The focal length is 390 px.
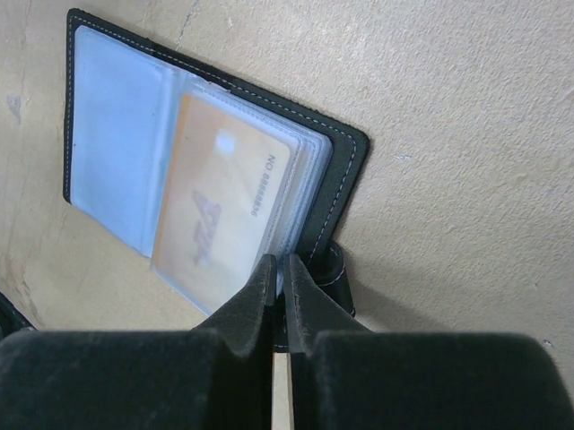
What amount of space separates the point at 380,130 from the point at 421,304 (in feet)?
0.201

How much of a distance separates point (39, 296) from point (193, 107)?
0.768 feet

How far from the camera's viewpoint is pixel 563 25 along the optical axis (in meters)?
0.097

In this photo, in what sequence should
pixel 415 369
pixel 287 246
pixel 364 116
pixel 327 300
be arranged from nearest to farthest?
1. pixel 415 369
2. pixel 327 300
3. pixel 364 116
4. pixel 287 246

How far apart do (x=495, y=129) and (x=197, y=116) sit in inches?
4.08

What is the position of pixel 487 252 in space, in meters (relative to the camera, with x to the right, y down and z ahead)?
(0.062, 0.011, 0.120)

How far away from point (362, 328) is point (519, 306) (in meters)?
0.069

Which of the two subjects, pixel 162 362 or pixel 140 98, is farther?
pixel 140 98

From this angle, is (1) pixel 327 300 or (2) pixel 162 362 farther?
(1) pixel 327 300

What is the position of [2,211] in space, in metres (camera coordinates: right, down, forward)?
(-0.215, -0.002, 0.290)

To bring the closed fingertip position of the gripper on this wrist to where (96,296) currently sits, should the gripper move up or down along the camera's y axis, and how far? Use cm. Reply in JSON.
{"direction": "down", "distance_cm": 3.5}

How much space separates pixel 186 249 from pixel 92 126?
0.258 feet

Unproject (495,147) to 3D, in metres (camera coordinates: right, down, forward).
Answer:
(0.060, -0.019, 0.112)

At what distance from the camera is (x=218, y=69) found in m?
0.154

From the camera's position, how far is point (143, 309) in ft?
0.734

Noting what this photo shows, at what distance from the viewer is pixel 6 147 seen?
0.260m

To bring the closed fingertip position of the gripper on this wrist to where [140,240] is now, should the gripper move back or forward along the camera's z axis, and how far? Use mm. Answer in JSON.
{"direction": "forward", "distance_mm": 47}

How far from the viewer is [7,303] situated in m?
0.327

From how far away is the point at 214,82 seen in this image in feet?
0.501

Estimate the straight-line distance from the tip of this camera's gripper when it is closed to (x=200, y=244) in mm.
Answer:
40

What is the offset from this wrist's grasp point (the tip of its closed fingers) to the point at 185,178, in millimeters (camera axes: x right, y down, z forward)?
(-40, -33, 14)

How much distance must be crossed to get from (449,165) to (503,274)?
0.123 feet

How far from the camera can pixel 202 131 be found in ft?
0.499

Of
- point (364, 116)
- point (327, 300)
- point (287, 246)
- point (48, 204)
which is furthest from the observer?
point (48, 204)

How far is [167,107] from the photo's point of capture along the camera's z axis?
0.528 ft

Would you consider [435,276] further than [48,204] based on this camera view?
No

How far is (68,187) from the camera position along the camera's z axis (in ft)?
0.714
